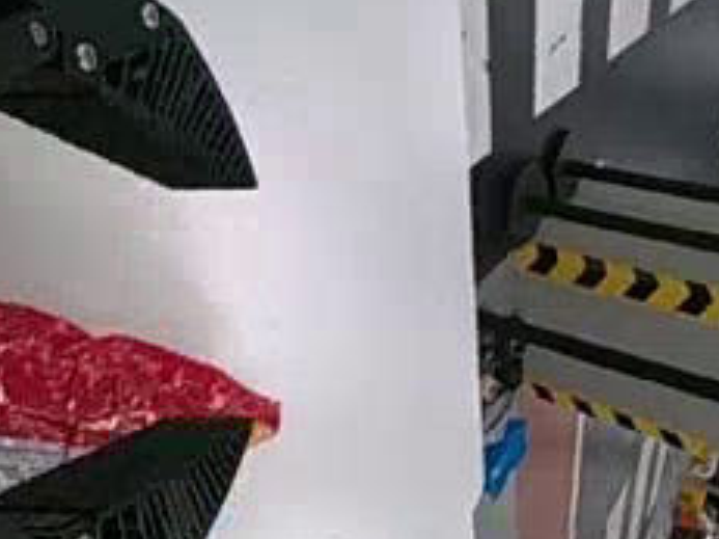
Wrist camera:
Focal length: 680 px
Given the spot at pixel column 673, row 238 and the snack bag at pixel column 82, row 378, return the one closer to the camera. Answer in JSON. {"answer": "snack bag at pixel column 82, row 378"}
